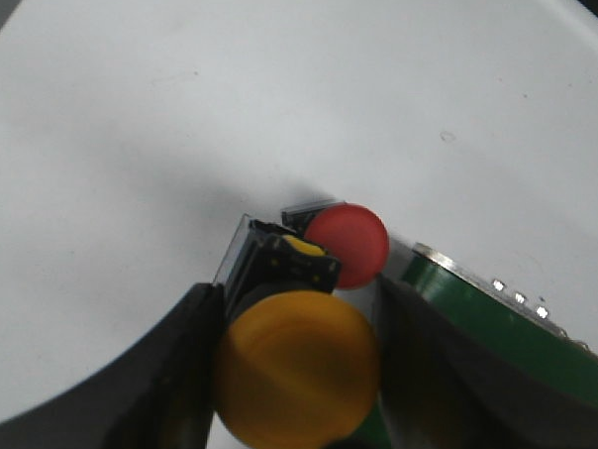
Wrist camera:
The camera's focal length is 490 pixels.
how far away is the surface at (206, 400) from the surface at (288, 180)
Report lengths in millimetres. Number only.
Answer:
190
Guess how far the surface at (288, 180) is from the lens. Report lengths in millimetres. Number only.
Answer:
279
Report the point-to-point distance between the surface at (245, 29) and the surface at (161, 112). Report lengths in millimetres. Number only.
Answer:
64
